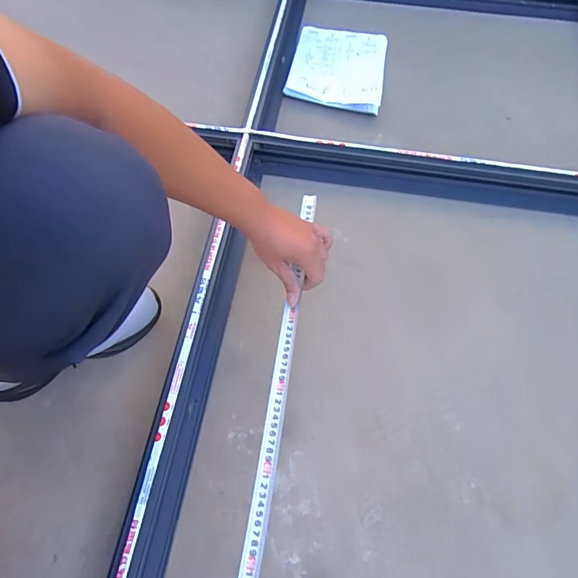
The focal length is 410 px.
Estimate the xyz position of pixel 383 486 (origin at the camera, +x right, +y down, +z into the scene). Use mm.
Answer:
(135, 282, 588)

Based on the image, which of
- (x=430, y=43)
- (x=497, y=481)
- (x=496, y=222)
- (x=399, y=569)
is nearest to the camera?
(x=399, y=569)

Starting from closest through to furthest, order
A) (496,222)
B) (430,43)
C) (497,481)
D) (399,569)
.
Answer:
(399,569)
(497,481)
(496,222)
(430,43)

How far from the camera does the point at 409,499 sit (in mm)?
582

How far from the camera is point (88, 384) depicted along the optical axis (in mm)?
645

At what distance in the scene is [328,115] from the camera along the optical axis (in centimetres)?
91.8

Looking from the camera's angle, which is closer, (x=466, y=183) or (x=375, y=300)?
(x=375, y=300)

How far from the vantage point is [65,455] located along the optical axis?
59.7 centimetres

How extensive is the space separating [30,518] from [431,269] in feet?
2.362

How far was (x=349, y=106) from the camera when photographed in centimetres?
89.3

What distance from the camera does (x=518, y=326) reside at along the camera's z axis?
2.260ft

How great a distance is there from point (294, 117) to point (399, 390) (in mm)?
638

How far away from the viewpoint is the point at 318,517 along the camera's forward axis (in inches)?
22.51

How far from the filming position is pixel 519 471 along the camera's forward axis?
60.2cm

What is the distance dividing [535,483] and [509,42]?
937 mm

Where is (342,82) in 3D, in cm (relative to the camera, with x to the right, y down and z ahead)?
(12.1, -46.4, 92.4)

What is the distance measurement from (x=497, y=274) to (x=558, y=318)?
0.394 ft

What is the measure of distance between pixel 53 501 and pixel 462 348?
653 millimetres

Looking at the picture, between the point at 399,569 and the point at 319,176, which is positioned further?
the point at 319,176

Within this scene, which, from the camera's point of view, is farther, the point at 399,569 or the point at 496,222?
the point at 496,222

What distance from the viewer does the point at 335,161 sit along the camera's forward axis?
0.800 m

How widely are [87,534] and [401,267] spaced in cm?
62.2

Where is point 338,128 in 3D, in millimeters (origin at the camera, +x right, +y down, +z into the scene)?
(111, -358, 920)
